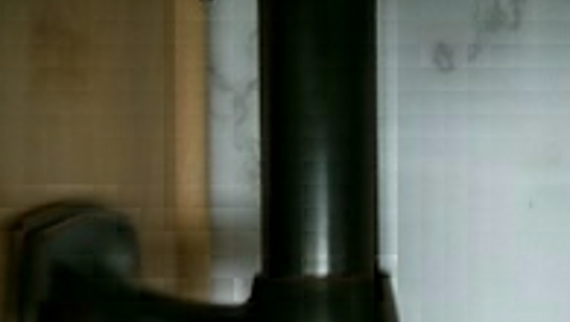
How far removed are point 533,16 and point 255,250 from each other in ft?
0.313

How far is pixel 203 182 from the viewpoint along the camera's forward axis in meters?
0.236

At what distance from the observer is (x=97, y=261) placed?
0.547 feet

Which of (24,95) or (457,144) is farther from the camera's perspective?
(457,144)

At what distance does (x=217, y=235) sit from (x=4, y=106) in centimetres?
11.0

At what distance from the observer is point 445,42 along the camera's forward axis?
23.9 centimetres

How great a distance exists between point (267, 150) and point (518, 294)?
10.5cm

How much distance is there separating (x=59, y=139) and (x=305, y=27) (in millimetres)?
50

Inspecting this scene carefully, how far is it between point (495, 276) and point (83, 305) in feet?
0.391

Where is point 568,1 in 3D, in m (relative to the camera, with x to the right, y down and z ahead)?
(0.072, -0.040, 0.232)

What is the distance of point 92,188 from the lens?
180mm

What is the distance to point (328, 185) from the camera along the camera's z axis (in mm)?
153

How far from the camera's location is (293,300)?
15.2cm

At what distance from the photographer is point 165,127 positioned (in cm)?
22.3

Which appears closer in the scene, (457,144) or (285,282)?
(285,282)

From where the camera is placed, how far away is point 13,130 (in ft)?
0.490

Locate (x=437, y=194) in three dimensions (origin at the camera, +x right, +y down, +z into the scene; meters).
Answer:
(0.040, 0.009, 0.239)

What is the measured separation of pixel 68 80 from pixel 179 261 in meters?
0.069

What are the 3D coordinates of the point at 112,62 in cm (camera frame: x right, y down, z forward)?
(-3.7, -2.1, 19.3)

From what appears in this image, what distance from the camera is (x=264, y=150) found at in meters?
0.159

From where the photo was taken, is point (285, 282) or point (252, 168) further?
point (252, 168)
